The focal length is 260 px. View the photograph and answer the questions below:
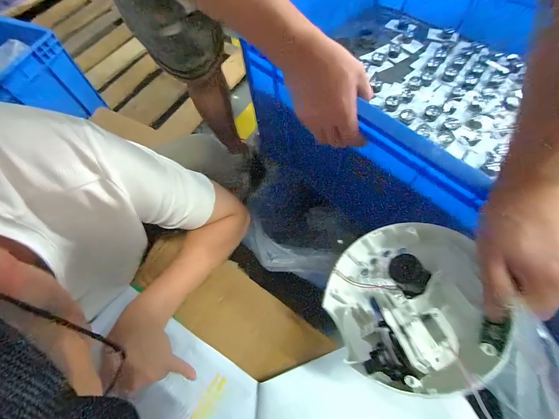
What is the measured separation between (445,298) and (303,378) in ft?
0.773

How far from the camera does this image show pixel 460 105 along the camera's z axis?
397 millimetres

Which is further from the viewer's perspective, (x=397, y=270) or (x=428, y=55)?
(x=428, y=55)

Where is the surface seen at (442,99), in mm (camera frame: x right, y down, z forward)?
(256, -173, 408)

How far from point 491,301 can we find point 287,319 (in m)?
0.281

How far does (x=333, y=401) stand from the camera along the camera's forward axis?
0.368 metres

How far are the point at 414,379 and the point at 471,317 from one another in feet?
0.263

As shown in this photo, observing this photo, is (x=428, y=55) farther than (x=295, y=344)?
Yes

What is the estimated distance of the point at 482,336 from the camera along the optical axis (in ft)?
0.748

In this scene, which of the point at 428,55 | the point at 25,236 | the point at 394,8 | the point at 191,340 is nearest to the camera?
the point at 25,236

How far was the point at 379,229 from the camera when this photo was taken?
1.049 feet

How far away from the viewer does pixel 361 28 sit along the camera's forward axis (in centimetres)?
58.3

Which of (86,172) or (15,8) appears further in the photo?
(15,8)

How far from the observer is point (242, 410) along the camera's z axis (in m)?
0.373

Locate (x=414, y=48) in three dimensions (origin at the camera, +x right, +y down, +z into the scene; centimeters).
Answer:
(24.9, -29.7, 48.0)

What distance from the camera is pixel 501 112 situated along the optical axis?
0.385 metres

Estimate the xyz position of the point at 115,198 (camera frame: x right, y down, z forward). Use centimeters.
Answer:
(-18.2, -1.2, 28.8)

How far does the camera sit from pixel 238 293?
458 mm

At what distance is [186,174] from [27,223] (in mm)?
178

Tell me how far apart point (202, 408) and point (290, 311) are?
18.6cm

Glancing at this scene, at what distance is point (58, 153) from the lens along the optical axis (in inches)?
9.88

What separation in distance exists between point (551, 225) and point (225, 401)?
0.435 meters

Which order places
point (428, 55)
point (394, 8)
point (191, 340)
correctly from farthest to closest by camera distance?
point (394, 8) → point (428, 55) → point (191, 340)
